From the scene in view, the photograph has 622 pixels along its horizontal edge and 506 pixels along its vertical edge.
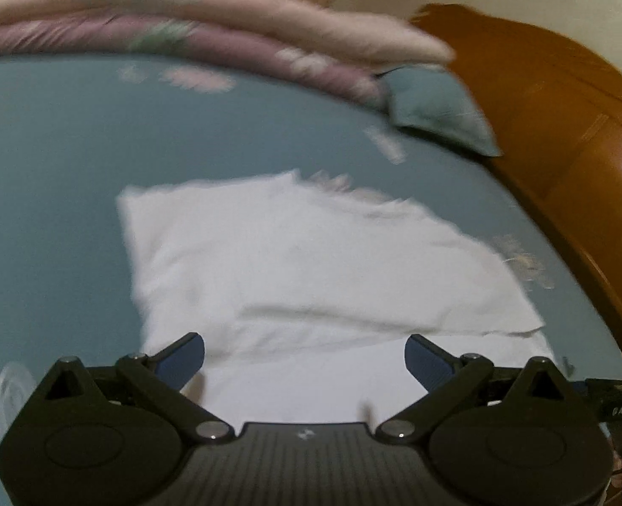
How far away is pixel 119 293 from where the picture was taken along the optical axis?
0.571 feet

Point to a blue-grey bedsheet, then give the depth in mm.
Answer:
(54, 165), 221 mm

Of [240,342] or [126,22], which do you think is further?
[126,22]

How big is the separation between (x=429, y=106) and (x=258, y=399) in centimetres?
81.5

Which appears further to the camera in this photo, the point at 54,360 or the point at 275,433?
the point at 54,360

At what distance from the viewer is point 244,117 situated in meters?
0.442

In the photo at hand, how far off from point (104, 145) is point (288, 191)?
209 millimetres

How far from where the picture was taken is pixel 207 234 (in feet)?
0.780

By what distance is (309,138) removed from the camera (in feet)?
1.550

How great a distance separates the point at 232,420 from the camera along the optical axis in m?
0.150

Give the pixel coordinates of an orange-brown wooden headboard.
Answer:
(562, 123)

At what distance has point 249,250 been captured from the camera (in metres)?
0.243

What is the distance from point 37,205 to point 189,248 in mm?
143

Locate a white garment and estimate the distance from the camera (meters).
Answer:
[291, 263], 0.252 meters

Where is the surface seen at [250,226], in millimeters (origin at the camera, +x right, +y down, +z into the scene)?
(-51, -23, 265)

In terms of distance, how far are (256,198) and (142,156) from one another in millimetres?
130

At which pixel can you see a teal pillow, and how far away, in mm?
[435,107], 739 mm

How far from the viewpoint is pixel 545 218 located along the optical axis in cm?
73.0

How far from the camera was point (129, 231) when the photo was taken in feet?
0.669

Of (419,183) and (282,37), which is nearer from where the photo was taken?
(419,183)

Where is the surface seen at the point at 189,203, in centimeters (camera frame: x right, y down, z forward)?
(-10.4, -4.3, 25.5)
